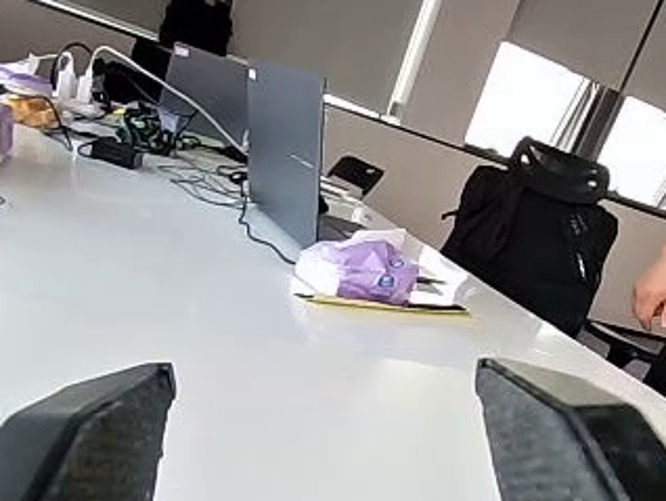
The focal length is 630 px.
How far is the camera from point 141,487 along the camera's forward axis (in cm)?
8.4

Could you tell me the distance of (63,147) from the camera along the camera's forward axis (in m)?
1.083

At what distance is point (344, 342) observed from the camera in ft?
1.972

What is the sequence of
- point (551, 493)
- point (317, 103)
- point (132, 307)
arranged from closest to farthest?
point (551, 493)
point (132, 307)
point (317, 103)

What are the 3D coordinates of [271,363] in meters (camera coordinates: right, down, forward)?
(-0.049, 0.091, 0.497)

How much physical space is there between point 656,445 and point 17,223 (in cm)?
67.1

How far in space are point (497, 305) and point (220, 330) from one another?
594 mm

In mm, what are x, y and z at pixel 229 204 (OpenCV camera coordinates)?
(-176, -76, 1086)

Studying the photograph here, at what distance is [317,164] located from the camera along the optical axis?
866 mm

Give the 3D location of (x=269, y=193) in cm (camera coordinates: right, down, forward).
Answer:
(-10.3, -8.9, 103.9)

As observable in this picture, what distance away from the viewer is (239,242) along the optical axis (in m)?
0.860

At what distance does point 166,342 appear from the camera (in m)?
0.470

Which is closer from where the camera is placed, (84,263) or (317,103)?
(84,263)

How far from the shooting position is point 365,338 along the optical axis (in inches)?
25.06

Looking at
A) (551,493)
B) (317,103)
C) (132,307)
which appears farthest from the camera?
(317,103)

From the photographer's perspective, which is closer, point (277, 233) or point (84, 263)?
point (84, 263)

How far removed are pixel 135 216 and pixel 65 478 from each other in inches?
30.66

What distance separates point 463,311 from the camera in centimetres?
87.2

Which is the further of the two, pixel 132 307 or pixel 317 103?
pixel 317 103

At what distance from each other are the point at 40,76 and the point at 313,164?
80.7 cm

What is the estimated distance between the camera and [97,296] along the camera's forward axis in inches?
20.31

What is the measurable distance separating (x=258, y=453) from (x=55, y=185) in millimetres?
604

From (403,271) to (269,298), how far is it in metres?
0.190
